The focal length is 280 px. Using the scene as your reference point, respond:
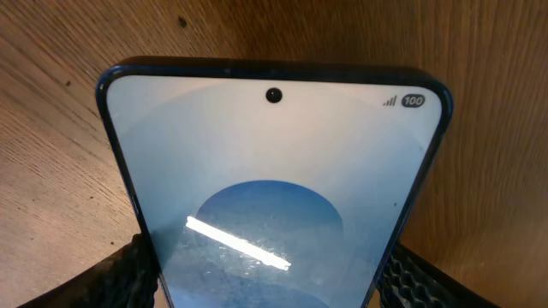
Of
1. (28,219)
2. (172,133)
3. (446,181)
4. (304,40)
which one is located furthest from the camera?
(446,181)

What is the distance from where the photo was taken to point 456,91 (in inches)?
5.81

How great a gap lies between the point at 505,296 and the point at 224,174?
53.4cm

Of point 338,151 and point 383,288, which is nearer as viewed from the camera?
point 338,151

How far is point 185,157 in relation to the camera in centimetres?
7.0

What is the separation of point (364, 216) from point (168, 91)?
60mm

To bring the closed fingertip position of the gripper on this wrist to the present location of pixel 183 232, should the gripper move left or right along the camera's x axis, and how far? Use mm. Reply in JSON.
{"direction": "left", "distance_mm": 26}

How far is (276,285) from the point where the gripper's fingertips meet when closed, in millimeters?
12

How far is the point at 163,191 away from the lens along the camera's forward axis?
0.249 ft

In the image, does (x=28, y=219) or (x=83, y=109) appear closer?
(x=83, y=109)

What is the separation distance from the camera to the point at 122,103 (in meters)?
0.063

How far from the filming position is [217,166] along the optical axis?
71 mm

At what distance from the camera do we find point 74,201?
0.537 feet

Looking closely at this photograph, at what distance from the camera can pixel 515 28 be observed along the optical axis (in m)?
0.129

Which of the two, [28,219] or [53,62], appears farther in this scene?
[28,219]

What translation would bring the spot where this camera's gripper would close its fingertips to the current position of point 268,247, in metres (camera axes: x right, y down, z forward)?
(-0.001, -0.005, -0.009)

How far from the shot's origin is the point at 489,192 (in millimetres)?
218

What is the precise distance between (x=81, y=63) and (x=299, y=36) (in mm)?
91

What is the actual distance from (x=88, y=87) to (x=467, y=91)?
18.7 centimetres

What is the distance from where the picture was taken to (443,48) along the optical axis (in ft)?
0.427

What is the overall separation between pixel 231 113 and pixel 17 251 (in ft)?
0.726

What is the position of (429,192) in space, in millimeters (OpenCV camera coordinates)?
(116, 29, 206)

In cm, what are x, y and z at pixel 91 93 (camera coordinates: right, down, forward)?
(-8.1, -2.7, 12.2)

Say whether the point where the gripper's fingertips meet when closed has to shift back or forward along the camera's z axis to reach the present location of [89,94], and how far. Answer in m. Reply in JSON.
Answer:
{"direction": "forward", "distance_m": 0.027}

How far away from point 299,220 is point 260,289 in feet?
0.119

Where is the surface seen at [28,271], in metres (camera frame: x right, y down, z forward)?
(-0.184, 0.088, 0.206)

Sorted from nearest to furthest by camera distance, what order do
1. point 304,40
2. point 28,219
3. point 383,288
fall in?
point 383,288
point 304,40
point 28,219
